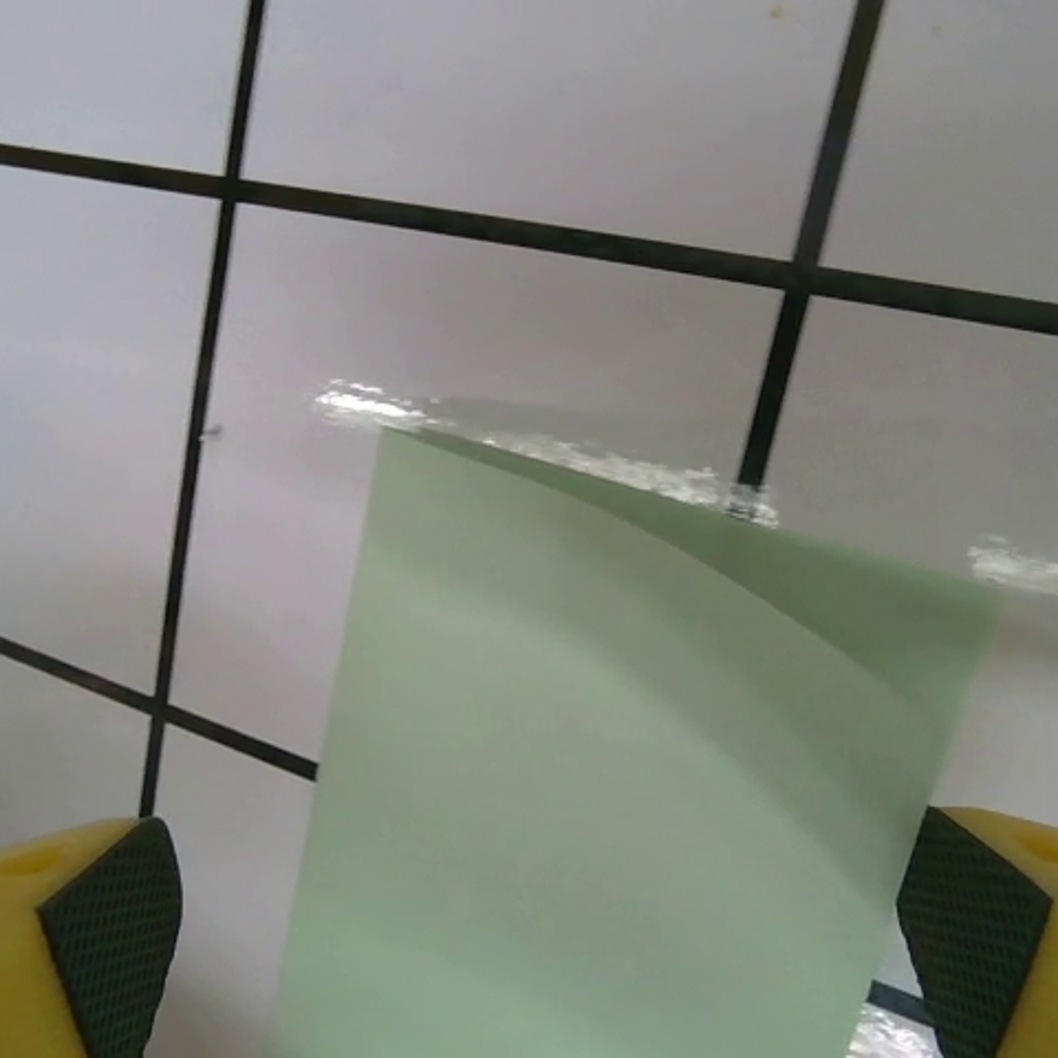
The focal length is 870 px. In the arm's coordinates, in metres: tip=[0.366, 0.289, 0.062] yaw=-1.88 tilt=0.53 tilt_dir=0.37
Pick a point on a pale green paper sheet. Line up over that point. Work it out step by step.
Pale green paper sheet: pixel (642, 726)
Where the gripper would land: (640, 737)
Gap right in the image ≈ 0.000 m
Gap up in the image ≈ 0.001 m
Image right, in the arm's axes = (cos(yaw), sin(yaw)) = (cos(-1.88), sin(-1.88)) = (-0.304, -0.953)
Image up, in the arm's axes = (-sin(yaw), cos(yaw)) = (0.953, -0.304)
Move = gap right · image right + gap up · image up = 0.000 · (-0.304, -0.953) + 0.001 · (0.953, -0.304) = (0.001, 0.000) m
New position = tip + move = (0.366, 0.289) + (0.001, 0.000) = (0.367, 0.289) m
Distance to move = √(0.001² + 0.000²) = 0.001 m
Already lined up (within 0.02 m)? 0.001 < 0.02, so yes
